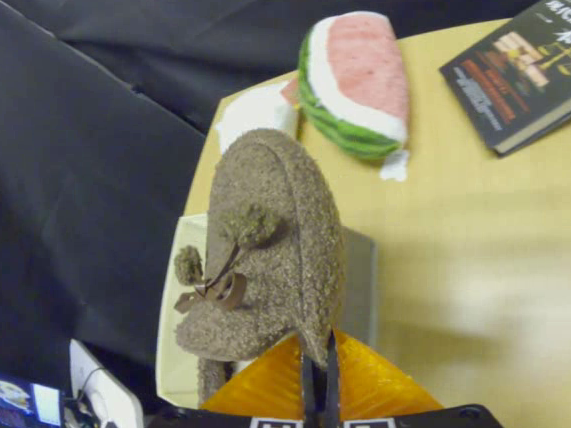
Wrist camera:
The distance from the camera to the box at <362, 276> is 34.8 centimetres.
The image puts the spot at <255, 93> at a depth of 52.1 centimetres.
The range from the camera to the spot at <155, 15> is 62.7 centimetres.
In this image, the depth of the spot at <170, 293> is roughly 37.6 centimetres.
Of the spot at <110, 175> and the spot at <451, 238>, the camera is farther from the spot at <110, 175>.
From where the picture was taken, the spot at <239, 7> is about 59.4 centimetres away.
The spot at <149, 55> appears at a camera distance of 77.3 centimetres.
The estimated distance from the spot at <149, 55> to the box at <362, 276> is 88.8 centimetres.
